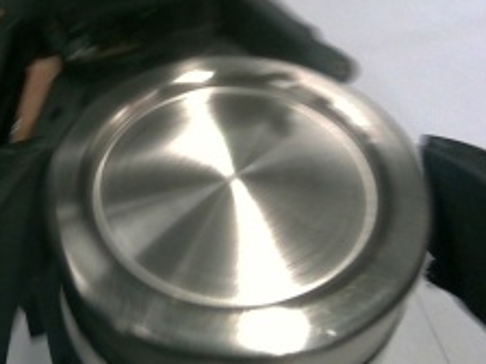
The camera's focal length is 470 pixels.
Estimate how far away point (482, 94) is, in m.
0.316
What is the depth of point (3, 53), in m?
0.131
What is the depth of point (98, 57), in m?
0.141
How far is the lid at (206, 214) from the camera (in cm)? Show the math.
Physical size ≈ 6.2 cm
Opposite edges: (59, 242), (420, 176)
Size in the image = √((420 - 59)² + (242 - 176)²) = 367 px
Depth = focal length × physical size / size in the image = 470 × 6.2 / 367 = 7.9 cm
